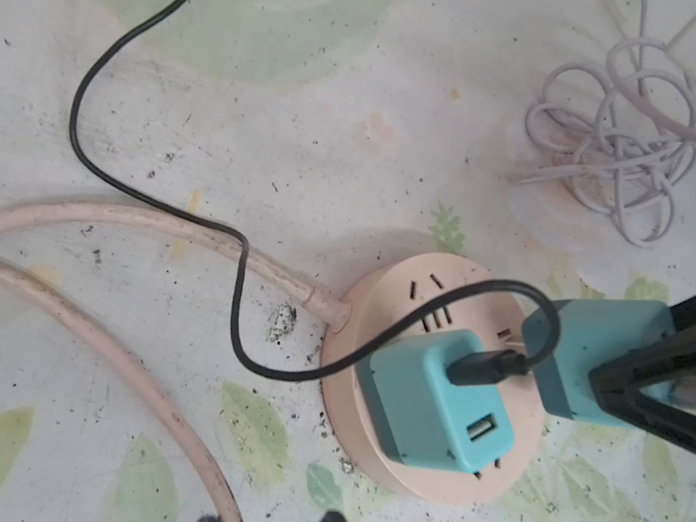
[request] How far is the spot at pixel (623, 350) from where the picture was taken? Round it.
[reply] 19 cm.
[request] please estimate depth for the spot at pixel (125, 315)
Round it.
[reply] 20 cm.
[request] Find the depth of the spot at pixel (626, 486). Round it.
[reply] 30 cm.
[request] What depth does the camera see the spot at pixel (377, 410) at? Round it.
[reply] 20 cm.
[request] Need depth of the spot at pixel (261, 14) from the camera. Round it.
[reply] 26 cm.
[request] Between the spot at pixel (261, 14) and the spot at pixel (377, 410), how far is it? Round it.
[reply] 19 cm.
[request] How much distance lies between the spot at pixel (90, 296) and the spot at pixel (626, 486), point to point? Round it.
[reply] 29 cm.
